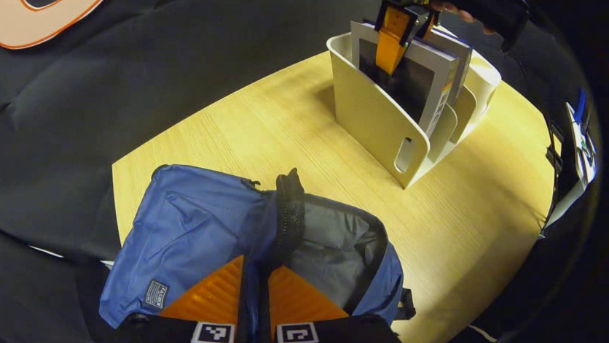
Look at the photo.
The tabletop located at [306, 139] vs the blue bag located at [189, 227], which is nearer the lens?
The blue bag
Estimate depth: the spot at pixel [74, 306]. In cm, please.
23.3 cm
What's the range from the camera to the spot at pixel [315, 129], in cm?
51.1 cm
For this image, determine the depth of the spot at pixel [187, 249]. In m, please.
0.280 m
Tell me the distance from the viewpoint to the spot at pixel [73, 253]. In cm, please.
36.8 cm
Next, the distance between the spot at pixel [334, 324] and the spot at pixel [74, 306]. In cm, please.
59.4 cm
